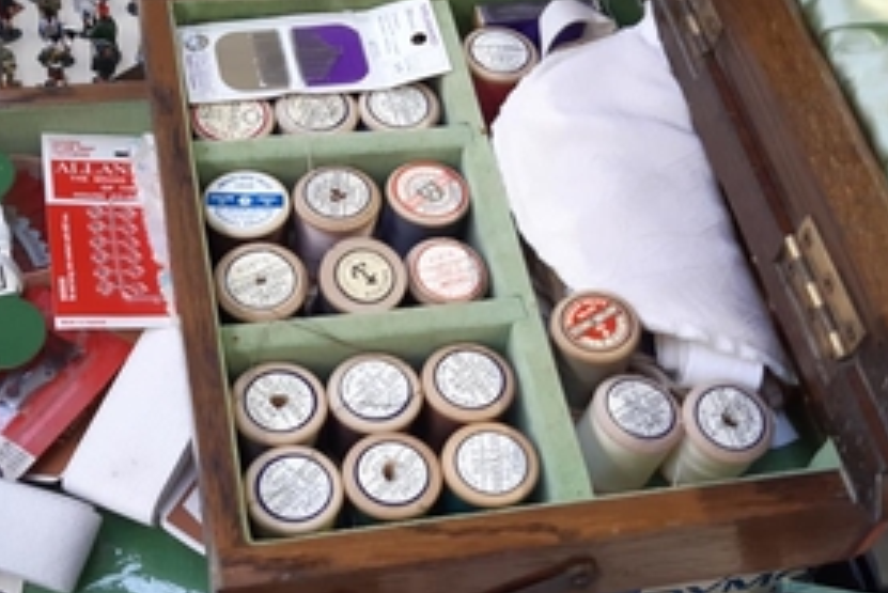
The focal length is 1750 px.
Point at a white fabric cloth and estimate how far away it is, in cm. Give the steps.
Position in the image: (633, 200)
Edge pixels: (546, 59), (751, 386)
Apparent size = sqrt((751 - 546)^2 + (386 - 59)^2) = 386 px
Real size: about 15.6 cm
Depth = focal length * real size / apparent size = 1750 * 15.6 / 386 = 70.7 cm
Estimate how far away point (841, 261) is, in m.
0.610
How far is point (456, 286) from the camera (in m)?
0.707
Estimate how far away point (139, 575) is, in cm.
71.5
